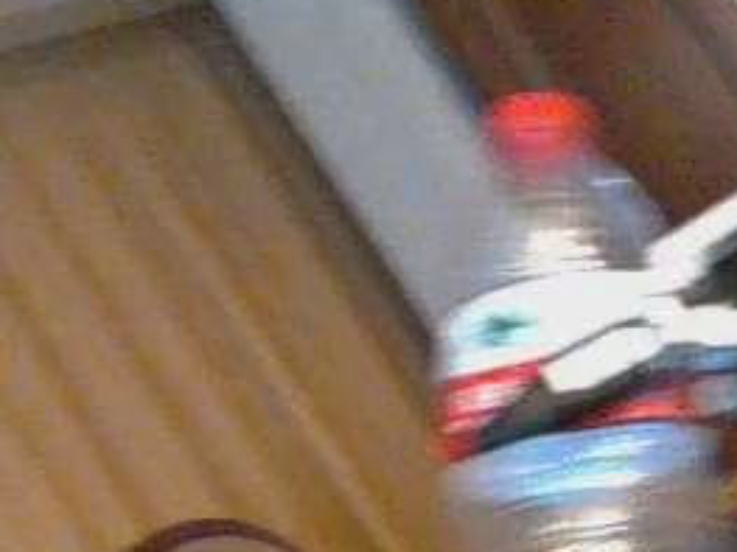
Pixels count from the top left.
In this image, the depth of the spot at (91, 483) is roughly 225 centimetres.
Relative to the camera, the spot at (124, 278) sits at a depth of 253 centimetres.
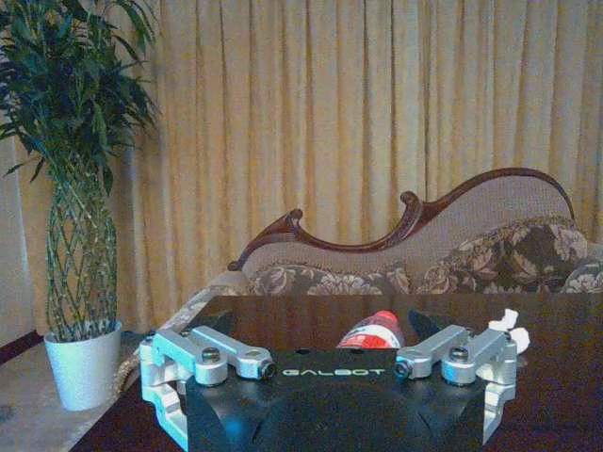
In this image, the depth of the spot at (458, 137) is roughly 233 centimetres.
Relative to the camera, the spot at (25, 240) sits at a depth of 239 centimetres.
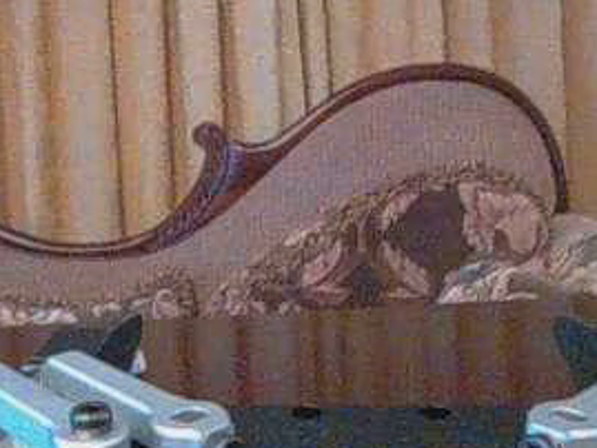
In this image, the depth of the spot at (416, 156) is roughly 191 centimetres.
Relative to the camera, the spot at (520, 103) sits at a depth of 198 centimetres.
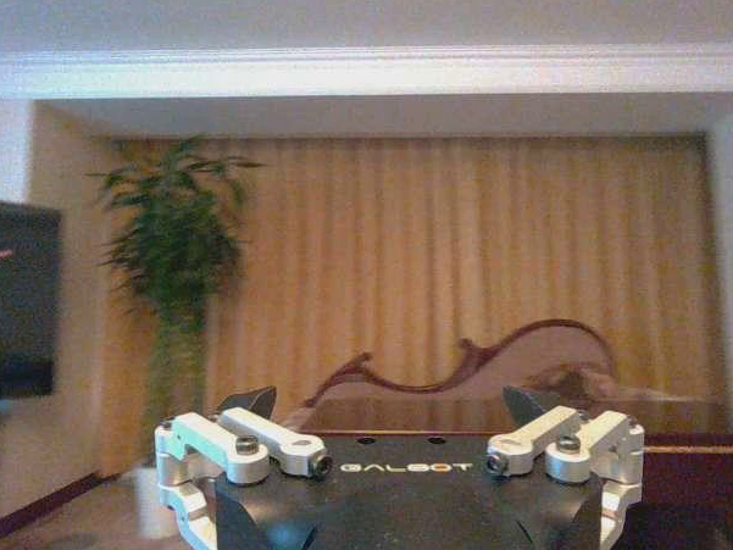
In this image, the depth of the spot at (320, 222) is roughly 331 centimetres.
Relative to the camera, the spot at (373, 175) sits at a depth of 334 centimetres.
